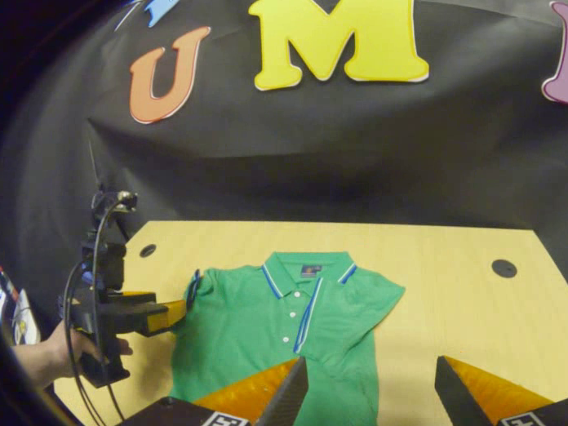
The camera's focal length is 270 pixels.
extra depth of the spot at <210, 193> over the spot at <536, 237>: 33.8 cm
extra depth of the spot at <230, 194> over the spot at <237, 339>: 35.4 cm
the spot at <183, 338> depth (from camera): 36.2 cm
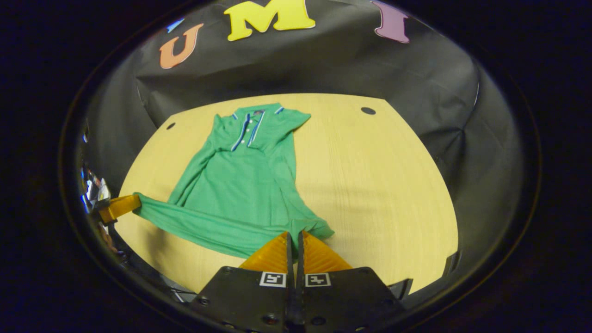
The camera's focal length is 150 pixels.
extra depth of the spot at <398, 197> over the spot at <343, 244>: 3.9 cm
extra depth of the spot at <269, 146> over the spot at <319, 257>: 23.5 cm
the spot at <402, 131> depth (from camera): 36.5 cm
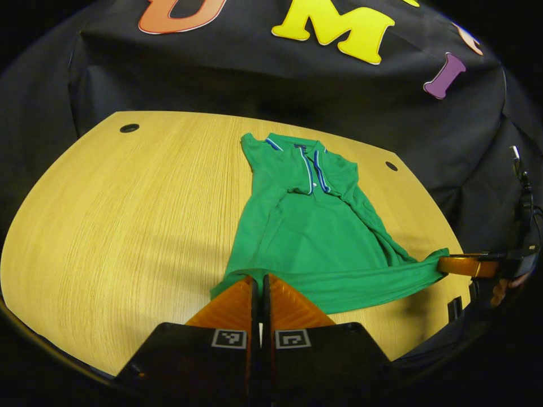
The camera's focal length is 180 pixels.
extra depth of the spot at <371, 292> over the spot at <309, 319>: 11.5 cm
the spot at <289, 321> depth (from camera): 7.6 cm
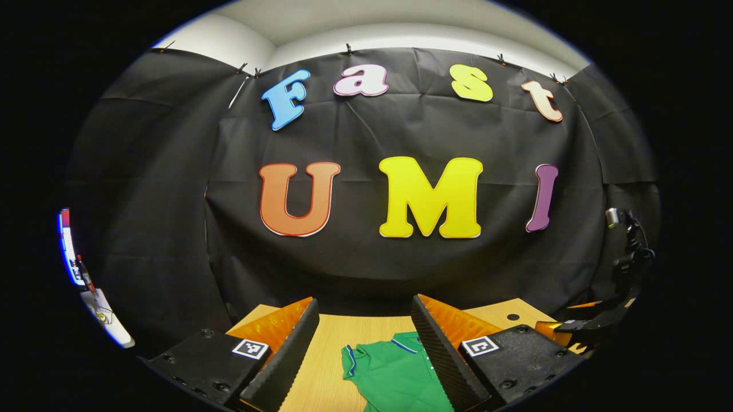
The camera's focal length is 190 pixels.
the spot at <519, 248> depth (from camera): 53.6 cm
